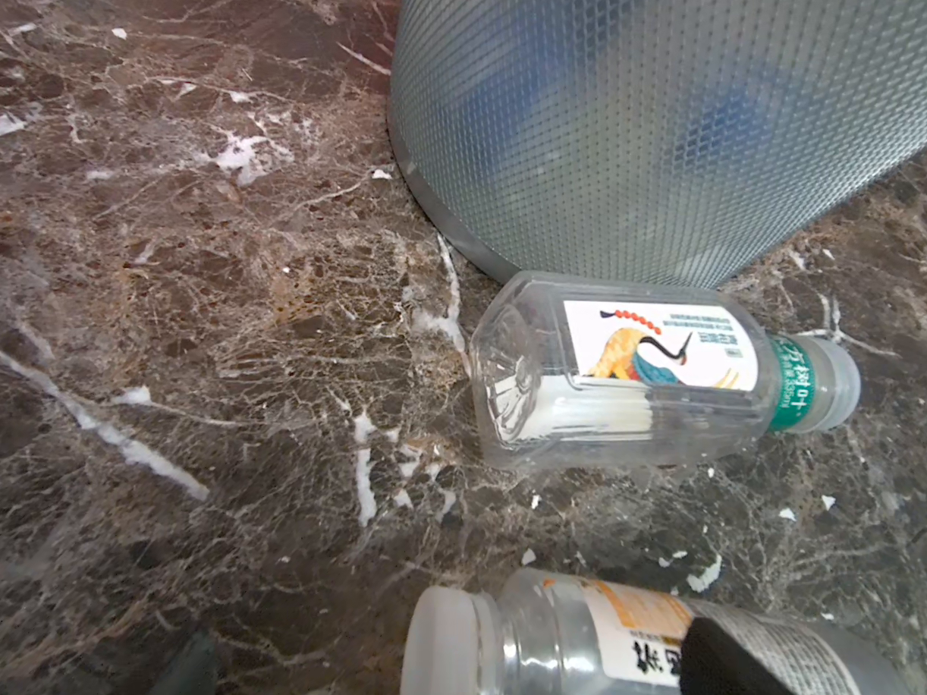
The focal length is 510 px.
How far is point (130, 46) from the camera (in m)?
0.241
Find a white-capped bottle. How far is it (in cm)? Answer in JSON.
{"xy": [617, 372], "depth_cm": 16.3}
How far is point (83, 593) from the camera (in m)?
0.152
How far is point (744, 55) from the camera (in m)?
0.137
